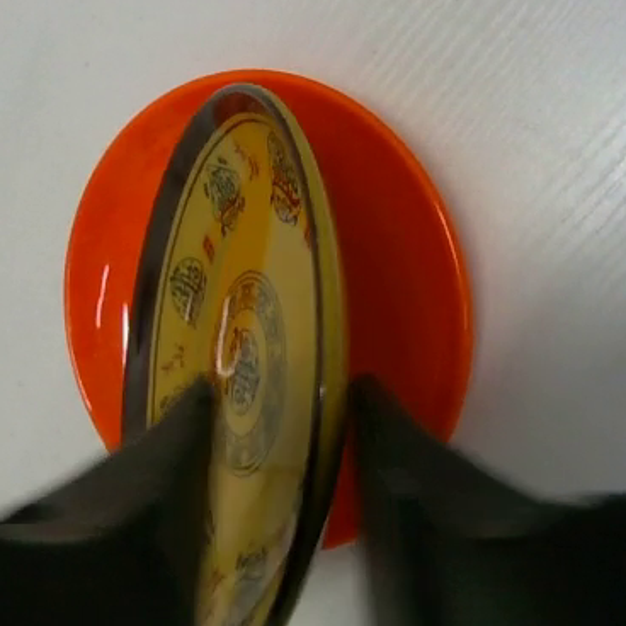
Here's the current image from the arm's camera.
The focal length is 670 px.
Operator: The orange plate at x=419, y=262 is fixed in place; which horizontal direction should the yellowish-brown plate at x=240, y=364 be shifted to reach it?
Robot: right
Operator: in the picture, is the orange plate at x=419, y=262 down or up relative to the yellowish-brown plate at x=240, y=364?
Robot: up
